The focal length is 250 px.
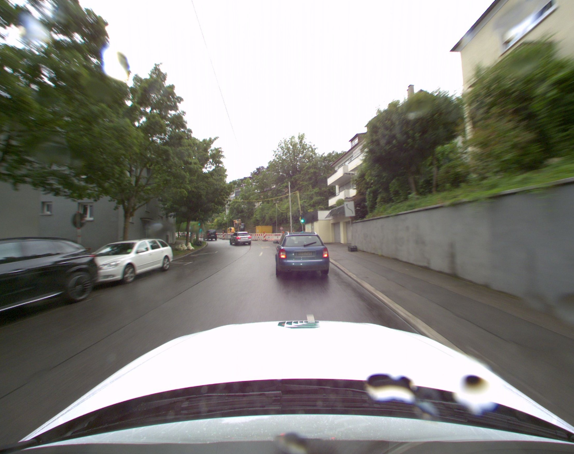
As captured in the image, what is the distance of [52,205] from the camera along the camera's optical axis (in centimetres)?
1731

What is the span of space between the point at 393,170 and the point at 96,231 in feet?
63.2

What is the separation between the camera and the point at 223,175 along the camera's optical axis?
23201 millimetres

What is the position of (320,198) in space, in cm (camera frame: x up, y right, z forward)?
(419, 510, 3765)

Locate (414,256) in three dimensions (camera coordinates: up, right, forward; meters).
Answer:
(-1.01, 4.41, 8.52)

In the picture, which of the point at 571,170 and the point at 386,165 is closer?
the point at 571,170

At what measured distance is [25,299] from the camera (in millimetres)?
5261

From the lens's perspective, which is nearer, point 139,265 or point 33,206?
point 139,265

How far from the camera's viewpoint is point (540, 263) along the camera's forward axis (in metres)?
4.19

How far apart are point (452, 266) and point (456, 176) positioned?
12.9 ft

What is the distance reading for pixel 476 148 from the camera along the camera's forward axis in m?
6.36

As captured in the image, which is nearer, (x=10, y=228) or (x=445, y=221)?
(x=445, y=221)

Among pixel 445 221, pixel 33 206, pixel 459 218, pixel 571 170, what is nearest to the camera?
pixel 571 170

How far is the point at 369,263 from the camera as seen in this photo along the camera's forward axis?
31.0ft

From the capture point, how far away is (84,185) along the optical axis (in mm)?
9847

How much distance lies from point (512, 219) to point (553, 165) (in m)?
1.33

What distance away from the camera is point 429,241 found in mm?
7640

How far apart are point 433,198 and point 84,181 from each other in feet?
47.5

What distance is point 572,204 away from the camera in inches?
145

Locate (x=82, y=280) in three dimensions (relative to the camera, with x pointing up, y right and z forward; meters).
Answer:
(-1.36, -5.18, 6.63)

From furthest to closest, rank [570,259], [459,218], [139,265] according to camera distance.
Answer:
[139,265] → [459,218] → [570,259]

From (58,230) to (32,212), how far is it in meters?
6.43

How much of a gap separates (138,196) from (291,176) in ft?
132
